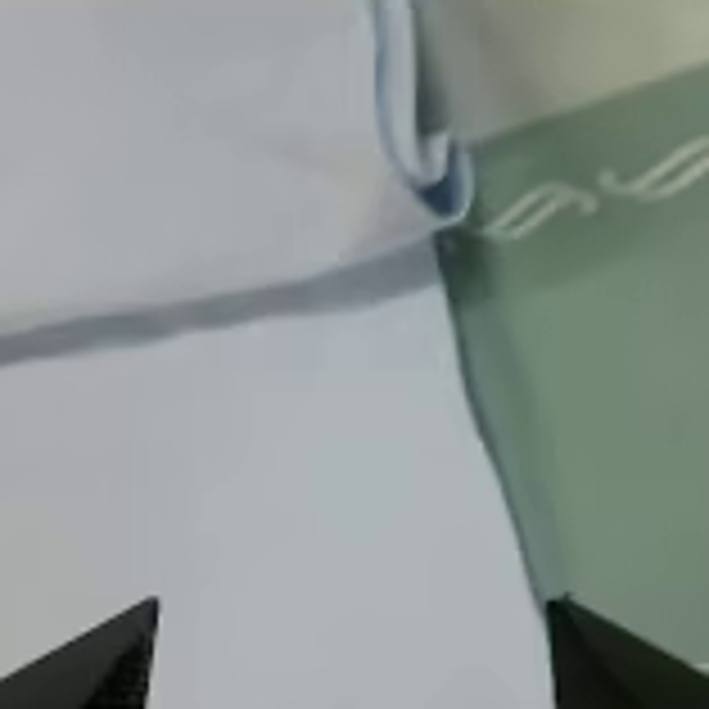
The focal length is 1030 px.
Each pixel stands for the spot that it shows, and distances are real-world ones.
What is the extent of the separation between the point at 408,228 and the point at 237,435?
8.5 centimetres

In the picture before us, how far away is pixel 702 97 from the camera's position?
0.723 ft

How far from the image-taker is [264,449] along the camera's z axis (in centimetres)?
30.1

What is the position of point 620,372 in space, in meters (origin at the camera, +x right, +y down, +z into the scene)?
(0.062, 0.004, 0.243)

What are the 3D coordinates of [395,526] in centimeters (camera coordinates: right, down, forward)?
(1.1, 4.8, 28.6)

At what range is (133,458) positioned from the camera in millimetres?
328

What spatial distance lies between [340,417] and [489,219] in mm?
70

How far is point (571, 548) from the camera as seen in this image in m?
0.262

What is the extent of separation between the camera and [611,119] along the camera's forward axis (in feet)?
0.756

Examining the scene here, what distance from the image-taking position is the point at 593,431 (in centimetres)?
25.1

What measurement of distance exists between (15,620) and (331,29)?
0.249m

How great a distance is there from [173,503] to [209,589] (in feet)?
0.099

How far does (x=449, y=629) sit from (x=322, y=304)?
98 millimetres

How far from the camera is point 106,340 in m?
0.320

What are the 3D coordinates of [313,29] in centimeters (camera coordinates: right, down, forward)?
(-1.0, -7.9, 26.0)

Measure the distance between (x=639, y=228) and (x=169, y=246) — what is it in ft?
0.437

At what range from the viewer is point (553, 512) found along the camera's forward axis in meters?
0.261

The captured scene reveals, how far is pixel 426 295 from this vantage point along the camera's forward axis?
0.263 meters
